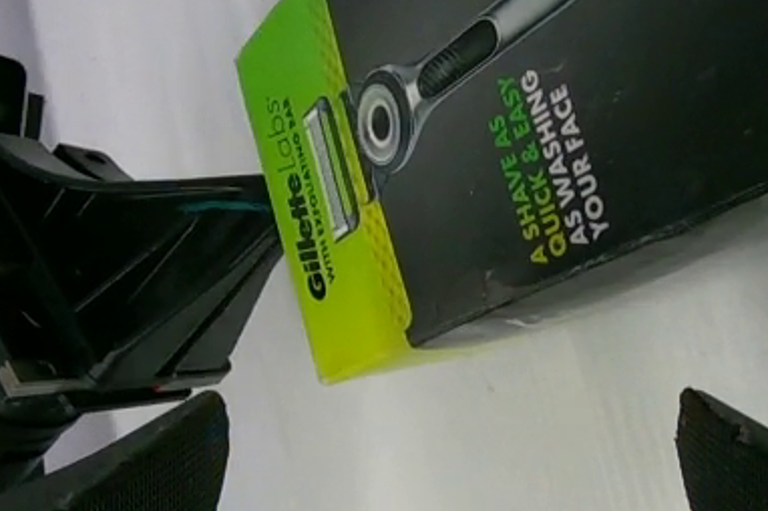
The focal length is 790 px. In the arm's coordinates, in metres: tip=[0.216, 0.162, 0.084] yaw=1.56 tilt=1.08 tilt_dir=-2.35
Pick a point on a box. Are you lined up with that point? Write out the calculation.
Box: pixel (576, 33)
Spot straight below the gripper: (693, 343)
Error right in the image ≈ 0.010 m, ignoring height (the point only appears left of the landing spot because of the viewpoint)
Error up in the image ≈ 0.068 m
Image right, in the arm's axes = (cos(yaw), sin(yaw)) = (cos(1.56), sin(1.56)) = (0.011, 1.000)
Image up, in the arm's axes = (-sin(yaw), cos(yaw)) = (-1.000, 0.011)
Move = error right × image right + error up × image up = 0.010 × (0.011, 1.000) + 0.068 × (-1.000, 0.011) = (-0.068, 0.011) m
New position = tip + move = (0.216, 0.162) + (-0.068, 0.011) = (0.148, 0.173) m
Distance to move = √((-0.068)² + 0.011²) = 0.069 m
Lined up (within 0.02 m)? 0.069 ≥ 0.02, so no
